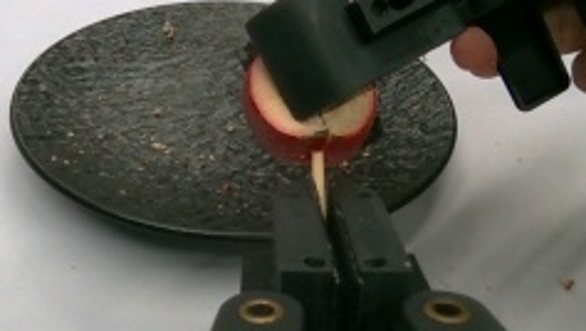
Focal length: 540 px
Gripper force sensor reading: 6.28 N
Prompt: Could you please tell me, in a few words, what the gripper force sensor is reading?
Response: 6.28 N

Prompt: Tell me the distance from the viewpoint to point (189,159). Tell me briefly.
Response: From where the picture was taken, point (189,159) is about 23.7 centimetres away.

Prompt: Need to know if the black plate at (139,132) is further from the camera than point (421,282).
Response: Yes.

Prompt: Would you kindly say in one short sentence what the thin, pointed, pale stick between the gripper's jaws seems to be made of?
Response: It seems to be made of wood.

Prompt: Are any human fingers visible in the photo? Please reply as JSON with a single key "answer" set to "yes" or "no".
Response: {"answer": "yes"}

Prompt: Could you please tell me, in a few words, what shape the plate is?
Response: Round and flat

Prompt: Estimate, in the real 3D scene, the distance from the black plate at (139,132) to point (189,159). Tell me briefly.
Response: Going straight from the black plate at (139,132) to point (189,159) covers 3.0 centimetres.

